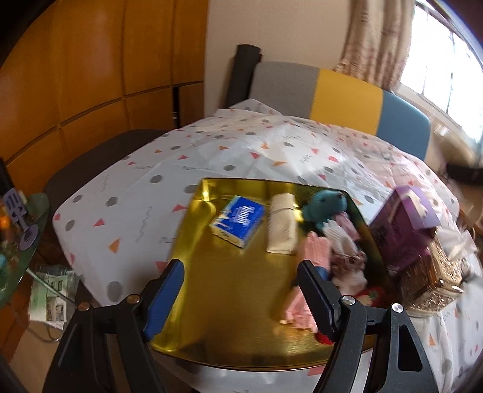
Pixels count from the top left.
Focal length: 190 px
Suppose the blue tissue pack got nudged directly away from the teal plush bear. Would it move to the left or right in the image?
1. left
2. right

1. left

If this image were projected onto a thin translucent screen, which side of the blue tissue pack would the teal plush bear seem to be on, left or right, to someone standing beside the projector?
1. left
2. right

2. right

